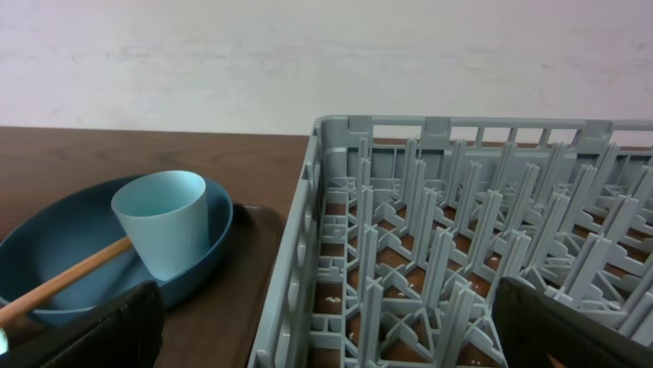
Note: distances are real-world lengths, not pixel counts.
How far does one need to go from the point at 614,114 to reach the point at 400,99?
34.1cm

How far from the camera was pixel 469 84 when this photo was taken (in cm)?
54.7

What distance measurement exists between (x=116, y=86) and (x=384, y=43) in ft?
1.573

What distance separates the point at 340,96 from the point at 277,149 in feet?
0.454

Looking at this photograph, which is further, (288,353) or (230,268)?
(230,268)

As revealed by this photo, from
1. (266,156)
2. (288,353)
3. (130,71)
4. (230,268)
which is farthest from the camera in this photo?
(130,71)

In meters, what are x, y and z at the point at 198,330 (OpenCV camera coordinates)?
(-0.104, 0.119, 0.273)

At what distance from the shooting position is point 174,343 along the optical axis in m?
0.262

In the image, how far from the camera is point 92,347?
0.071m

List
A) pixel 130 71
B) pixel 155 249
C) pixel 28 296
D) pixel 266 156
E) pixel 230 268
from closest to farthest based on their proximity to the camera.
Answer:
pixel 28 296 → pixel 155 249 → pixel 230 268 → pixel 266 156 → pixel 130 71

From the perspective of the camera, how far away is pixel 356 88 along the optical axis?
567mm

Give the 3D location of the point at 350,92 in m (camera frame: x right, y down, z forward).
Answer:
(0.040, -0.153, 0.572)

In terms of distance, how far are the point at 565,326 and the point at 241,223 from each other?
359 millimetres

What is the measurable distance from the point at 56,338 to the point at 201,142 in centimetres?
56.7

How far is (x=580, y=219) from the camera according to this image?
359 mm

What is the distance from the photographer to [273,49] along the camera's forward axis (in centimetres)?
55.1

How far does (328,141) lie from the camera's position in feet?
1.425

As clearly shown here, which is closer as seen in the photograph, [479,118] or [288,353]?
[288,353]

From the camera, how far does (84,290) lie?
30.4 cm

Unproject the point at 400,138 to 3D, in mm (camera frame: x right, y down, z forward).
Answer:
(123, -75, 565)

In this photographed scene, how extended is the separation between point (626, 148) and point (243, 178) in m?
0.488

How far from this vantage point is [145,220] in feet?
0.845

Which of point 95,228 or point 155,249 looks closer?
point 155,249
